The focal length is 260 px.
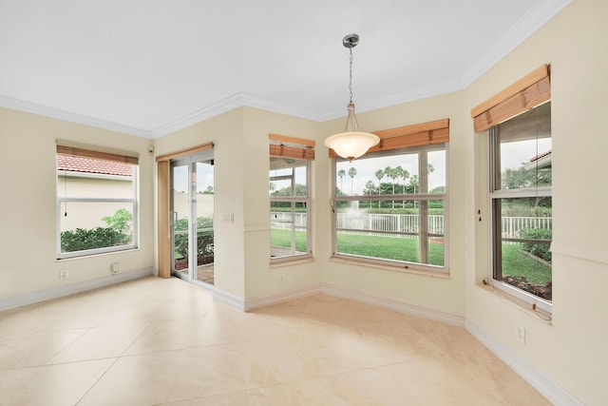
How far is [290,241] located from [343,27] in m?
2.62

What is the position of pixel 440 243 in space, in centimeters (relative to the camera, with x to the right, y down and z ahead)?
(157, 47, 300)

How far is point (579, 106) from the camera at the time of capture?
155 centimetres

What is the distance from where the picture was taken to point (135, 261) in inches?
175

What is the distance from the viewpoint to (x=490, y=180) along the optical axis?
2506 millimetres

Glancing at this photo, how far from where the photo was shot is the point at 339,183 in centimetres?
371

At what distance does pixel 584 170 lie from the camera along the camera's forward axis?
1527 millimetres

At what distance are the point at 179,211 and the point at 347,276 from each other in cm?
303

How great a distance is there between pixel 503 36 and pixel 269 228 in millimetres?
2912

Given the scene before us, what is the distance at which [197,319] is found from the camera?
2920mm

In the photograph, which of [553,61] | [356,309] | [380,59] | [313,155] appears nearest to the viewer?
[553,61]

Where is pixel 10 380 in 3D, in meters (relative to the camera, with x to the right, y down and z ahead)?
(-2.14, 1.30, 1.91)

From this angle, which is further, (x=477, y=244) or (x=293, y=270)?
(x=293, y=270)

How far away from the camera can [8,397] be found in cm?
175

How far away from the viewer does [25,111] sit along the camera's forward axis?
3.32 m

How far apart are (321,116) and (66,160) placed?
3725mm

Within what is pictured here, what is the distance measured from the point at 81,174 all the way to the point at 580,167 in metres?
5.52

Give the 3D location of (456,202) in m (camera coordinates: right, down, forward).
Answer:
(1.63, -0.01, 2.80)

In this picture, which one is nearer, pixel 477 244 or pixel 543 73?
pixel 543 73

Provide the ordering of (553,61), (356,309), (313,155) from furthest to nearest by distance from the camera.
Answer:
(313,155), (356,309), (553,61)

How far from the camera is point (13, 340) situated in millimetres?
2451

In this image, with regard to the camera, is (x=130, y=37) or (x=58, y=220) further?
(x=58, y=220)

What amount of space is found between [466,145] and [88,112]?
4843mm
